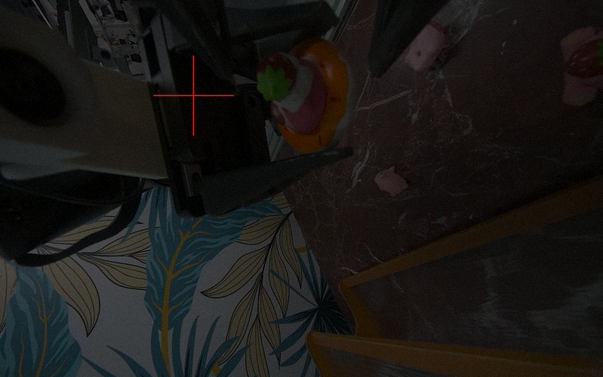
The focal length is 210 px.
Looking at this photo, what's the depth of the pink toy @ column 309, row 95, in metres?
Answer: Maybe 0.093 meters.
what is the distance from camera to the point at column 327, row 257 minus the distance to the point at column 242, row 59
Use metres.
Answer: The gap is 0.501 meters.
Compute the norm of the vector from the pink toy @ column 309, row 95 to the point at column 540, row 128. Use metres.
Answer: Close to 0.241 meters.
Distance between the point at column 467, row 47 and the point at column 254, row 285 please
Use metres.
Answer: They're about 0.672 meters apart.
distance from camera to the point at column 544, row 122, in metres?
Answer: That's 0.192 meters.
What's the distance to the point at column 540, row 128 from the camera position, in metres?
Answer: Its depth is about 0.195 meters.
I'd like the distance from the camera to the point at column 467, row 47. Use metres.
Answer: Approximately 0.218 meters.
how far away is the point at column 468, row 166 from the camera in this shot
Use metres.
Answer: It's about 0.252 meters away.
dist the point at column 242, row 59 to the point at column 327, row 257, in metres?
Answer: About 0.577 meters apart.
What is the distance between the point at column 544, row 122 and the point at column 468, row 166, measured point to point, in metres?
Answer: Approximately 0.072 meters.
